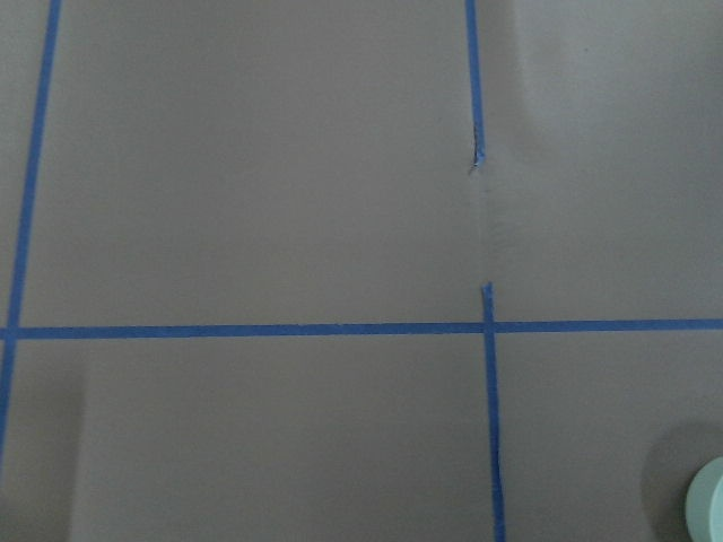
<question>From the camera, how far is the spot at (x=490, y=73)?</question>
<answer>Approx. 52.1 centimeters</answer>
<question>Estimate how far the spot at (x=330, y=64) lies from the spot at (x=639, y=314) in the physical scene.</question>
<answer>Approx. 37.5 centimeters</answer>
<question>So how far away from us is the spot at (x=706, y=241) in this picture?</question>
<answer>Approx. 51.0 centimeters</answer>
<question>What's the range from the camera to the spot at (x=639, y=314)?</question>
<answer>Approx. 48.9 centimeters</answer>
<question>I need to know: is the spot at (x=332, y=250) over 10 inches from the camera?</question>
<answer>Yes</answer>
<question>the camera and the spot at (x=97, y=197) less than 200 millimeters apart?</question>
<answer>No</answer>
